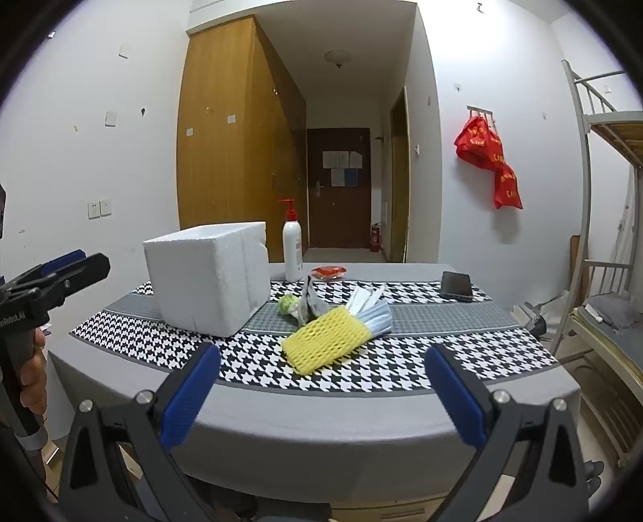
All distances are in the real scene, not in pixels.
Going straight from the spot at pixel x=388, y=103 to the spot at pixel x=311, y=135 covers 1.46 metres.
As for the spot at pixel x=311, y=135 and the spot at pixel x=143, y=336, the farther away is the spot at pixel x=311, y=135.
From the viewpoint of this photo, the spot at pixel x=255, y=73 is 1.38 metres away.
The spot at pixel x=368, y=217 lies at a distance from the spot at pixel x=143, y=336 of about 3.94 metres.
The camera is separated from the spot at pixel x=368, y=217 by 3.98 metres.
